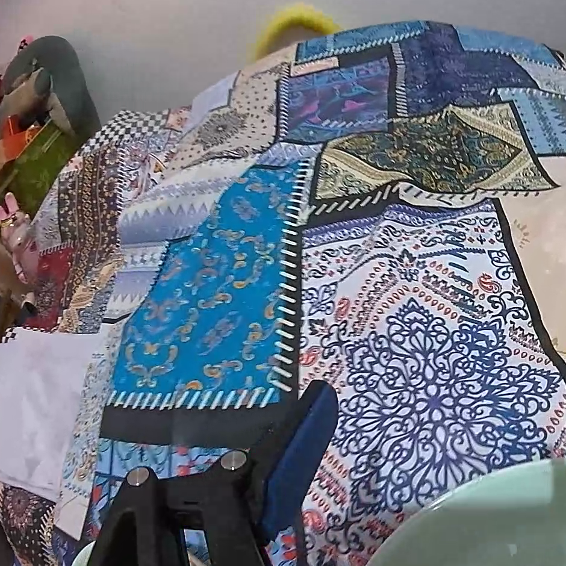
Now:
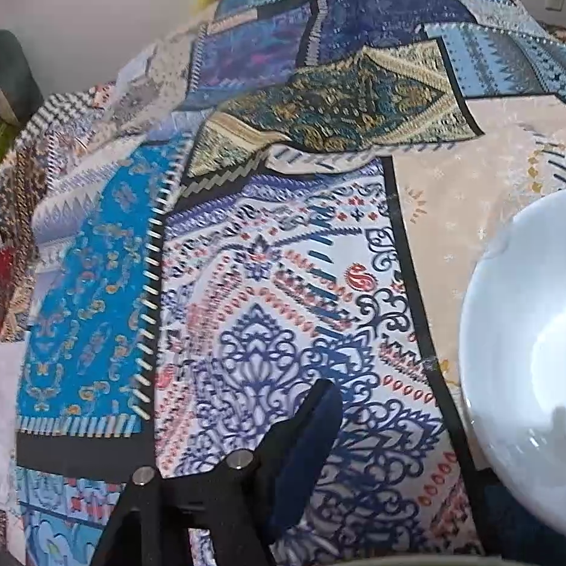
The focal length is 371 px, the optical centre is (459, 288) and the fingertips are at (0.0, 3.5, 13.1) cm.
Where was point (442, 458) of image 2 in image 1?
[562, 398]
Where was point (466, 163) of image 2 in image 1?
[554, 206]
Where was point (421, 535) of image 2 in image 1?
[548, 455]
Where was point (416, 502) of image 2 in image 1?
[545, 430]
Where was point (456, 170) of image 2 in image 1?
[547, 211]
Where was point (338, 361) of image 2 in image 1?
[479, 339]
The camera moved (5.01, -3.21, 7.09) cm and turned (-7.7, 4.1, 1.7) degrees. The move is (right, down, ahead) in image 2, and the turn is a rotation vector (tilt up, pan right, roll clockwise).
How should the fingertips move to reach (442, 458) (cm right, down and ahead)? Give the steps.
Match in image 1: (562, 398)
Lens distortion: noticeable, but triangulation still works here
With the camera's turn undone = (562, 398) rotated by (7.7, -4.1, -1.7) degrees = (534, 342)
Disparity in y = 342 - 458 = -116 px
Pixels from centre = 342 - 288 = 54 px
Depth = (focal length × move down - pixels from centre × move ahead) / disparity = (371 × (-3.21) - 54 × 7.09) / (-116) = (-1190.91 - 382.86) / (-116) = -1573.77 / (-116) = 13.6 cm
Right of the camera ≈ -0.6 cm
Down from the camera ≈ 6.7 cm
Offset = (right, down, depth) - fingertips = (-0.6, 6.7, 13.6) - (0.0, 3.5, 13.1) = (-0.6, 3.2, 0.5) cm
Would the fingertips close on that exact spot? no
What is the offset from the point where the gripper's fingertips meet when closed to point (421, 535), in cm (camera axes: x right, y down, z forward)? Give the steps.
Match in image 1: (548, 455)
Lens distortion: too large to triangulate
Depth ≈ 11.6 cm
Right of the camera ≈ -1.4 cm
Down from the camera ≈ 9.3 cm
Offset = (right, down, depth) - fingertips = (-1.4, 9.3, 11.6) - (0.0, 3.5, 13.1) = (-1.4, 5.8, -1.5) cm
Would the fingertips close on that exact spot? no
